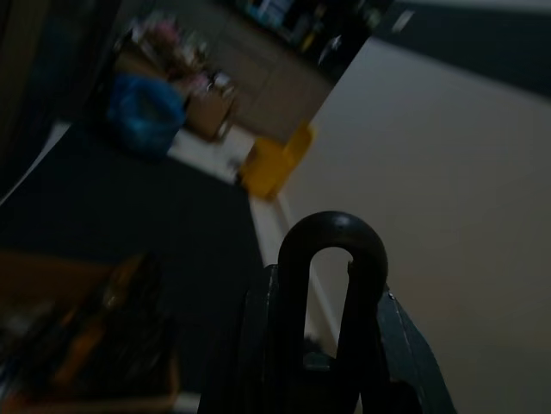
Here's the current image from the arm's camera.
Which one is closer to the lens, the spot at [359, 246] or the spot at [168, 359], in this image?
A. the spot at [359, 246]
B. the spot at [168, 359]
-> A. the spot at [359, 246]
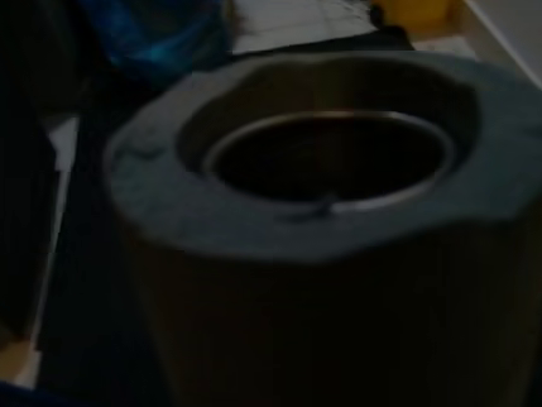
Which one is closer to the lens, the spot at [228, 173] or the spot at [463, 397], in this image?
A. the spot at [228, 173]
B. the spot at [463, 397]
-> B. the spot at [463, 397]
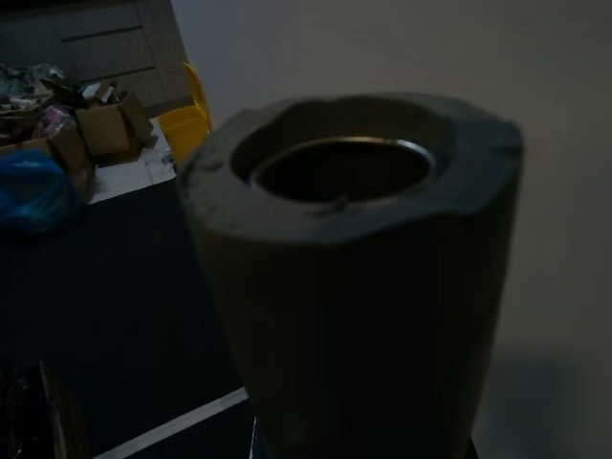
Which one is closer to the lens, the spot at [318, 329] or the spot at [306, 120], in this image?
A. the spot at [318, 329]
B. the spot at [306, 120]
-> A. the spot at [318, 329]
